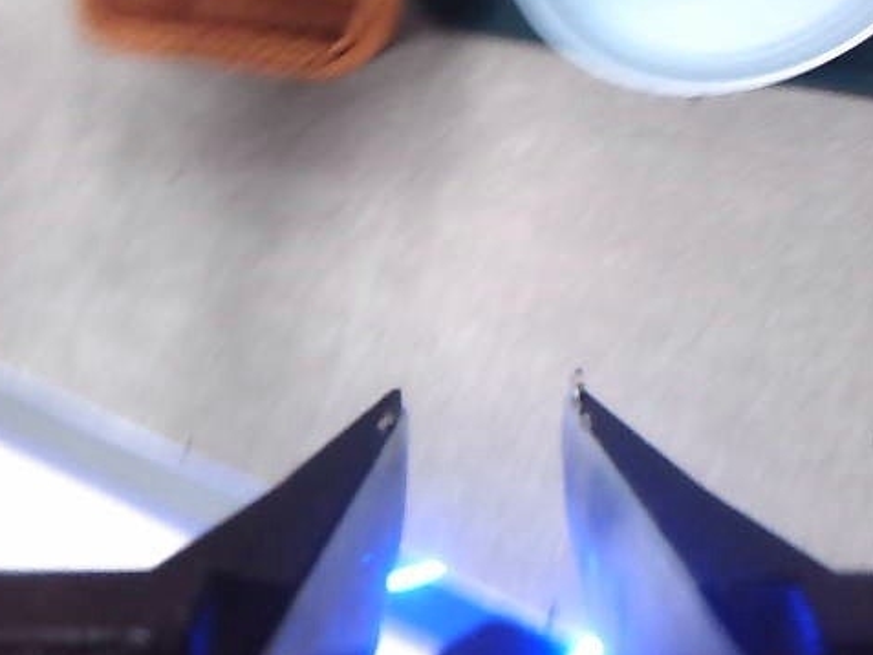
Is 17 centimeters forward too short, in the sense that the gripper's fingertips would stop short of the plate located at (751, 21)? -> Yes.
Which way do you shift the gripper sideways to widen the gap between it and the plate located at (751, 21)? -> left
